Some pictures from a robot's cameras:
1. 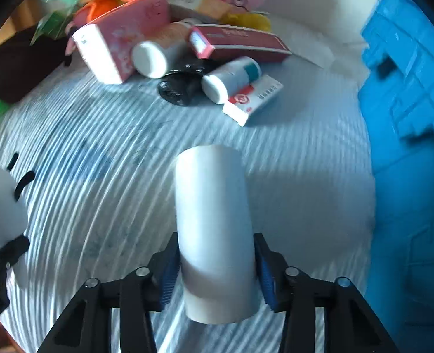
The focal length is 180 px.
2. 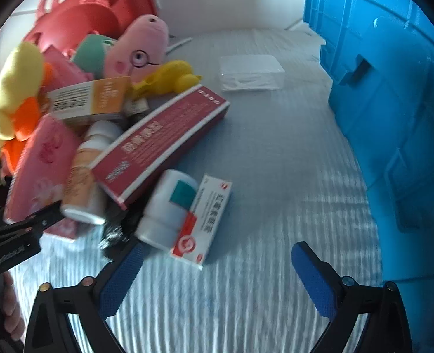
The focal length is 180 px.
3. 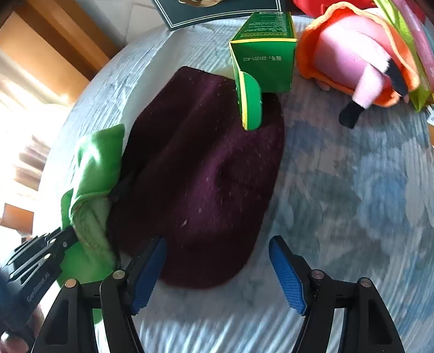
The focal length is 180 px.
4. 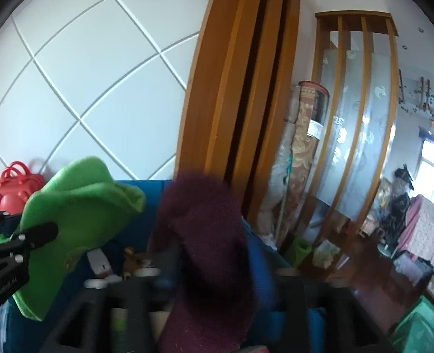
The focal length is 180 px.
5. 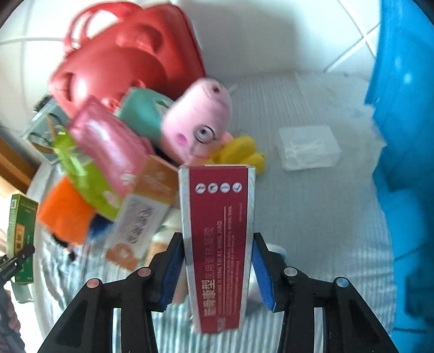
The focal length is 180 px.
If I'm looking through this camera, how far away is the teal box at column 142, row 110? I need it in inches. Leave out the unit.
8.7
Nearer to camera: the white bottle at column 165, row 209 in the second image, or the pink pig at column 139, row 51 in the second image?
white bottle
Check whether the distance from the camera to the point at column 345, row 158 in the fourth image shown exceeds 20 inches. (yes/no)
Yes.
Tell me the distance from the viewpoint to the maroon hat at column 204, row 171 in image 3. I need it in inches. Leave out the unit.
5.5
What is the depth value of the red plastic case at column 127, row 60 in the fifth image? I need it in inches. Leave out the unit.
8.9
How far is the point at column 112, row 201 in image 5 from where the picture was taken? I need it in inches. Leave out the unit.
7.5
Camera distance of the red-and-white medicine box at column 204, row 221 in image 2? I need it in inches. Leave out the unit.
5.2
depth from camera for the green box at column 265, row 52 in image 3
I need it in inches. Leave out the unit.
4.2
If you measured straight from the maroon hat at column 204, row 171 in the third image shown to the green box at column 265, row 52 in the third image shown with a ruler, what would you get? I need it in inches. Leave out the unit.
4.1
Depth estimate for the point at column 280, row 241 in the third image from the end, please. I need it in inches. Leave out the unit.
3.7
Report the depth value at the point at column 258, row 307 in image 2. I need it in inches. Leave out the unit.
4.5
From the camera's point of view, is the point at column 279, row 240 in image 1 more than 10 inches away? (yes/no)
No.
